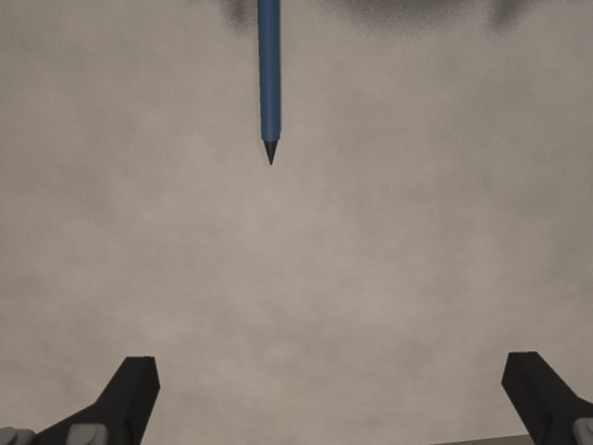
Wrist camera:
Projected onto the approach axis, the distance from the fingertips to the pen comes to 4.4 in.
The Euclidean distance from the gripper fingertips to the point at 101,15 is 6.7 in.
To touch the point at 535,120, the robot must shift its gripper 4.0 in to the right, 1.4 in up and 4.7 in forward.
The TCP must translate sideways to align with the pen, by 0.8 in to the left.
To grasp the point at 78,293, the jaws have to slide left.
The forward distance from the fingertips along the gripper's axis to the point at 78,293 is 5.2 in.
